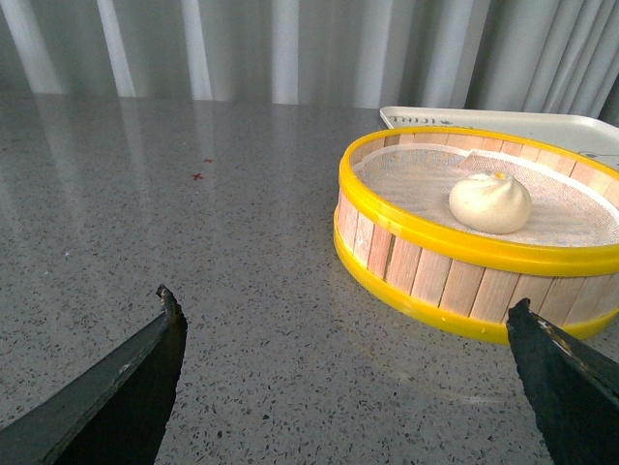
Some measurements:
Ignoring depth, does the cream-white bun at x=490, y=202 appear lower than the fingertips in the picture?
No.

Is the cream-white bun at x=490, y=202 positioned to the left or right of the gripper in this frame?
Confirmed: right.

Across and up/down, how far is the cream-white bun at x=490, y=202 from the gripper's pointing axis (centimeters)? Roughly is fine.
Move the gripper 12 cm right and 5 cm down.

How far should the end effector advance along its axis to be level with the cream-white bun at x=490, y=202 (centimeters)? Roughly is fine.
17 cm or so.

